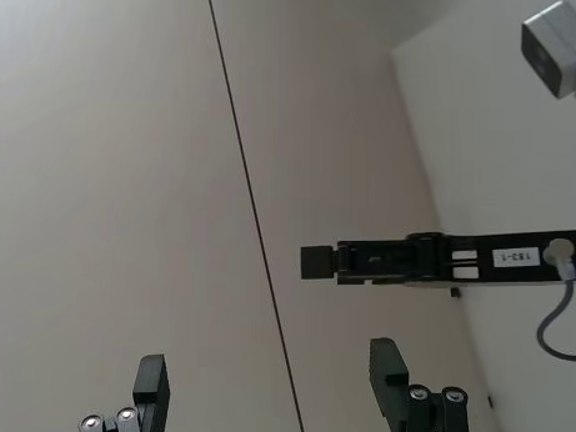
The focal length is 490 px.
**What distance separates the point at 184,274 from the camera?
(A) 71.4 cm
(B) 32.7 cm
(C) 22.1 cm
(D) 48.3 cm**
(D)

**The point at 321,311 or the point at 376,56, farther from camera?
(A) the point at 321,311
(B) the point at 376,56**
(B)

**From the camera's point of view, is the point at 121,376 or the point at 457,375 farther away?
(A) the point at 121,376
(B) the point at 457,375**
(B)

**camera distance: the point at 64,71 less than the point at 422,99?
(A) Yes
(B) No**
(A)

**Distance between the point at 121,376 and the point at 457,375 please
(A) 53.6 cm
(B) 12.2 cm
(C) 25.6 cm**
(A)

